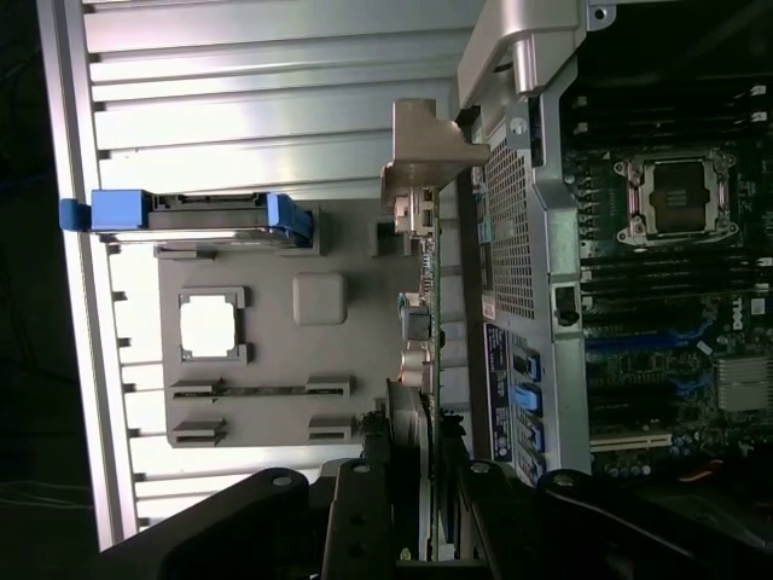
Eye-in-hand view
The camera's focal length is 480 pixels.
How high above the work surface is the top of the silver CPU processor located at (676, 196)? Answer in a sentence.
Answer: Its top is 1.6 cm up.
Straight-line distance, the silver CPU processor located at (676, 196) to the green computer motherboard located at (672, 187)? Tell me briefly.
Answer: Around 0.8 cm, point to point.
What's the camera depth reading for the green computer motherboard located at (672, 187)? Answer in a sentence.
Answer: I'd estimate 38.4 cm.
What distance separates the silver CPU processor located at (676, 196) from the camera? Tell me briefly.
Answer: 38.5 cm or so.
